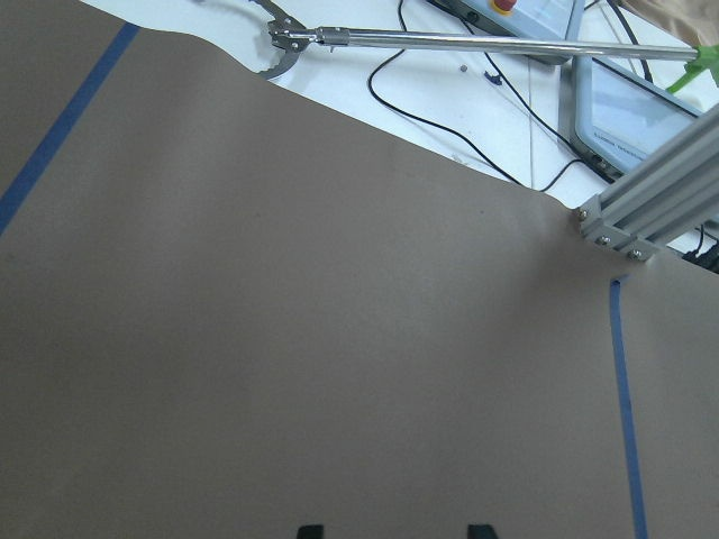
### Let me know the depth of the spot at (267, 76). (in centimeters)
Depth: 52.1 cm.

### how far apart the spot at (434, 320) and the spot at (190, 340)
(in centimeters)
My estimate is 15.1 cm.

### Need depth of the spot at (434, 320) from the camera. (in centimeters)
Its depth is about 33.8 cm.

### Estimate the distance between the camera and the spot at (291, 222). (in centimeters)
I'd say 33.2 cm.

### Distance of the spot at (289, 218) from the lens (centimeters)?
That's 33.3 cm.

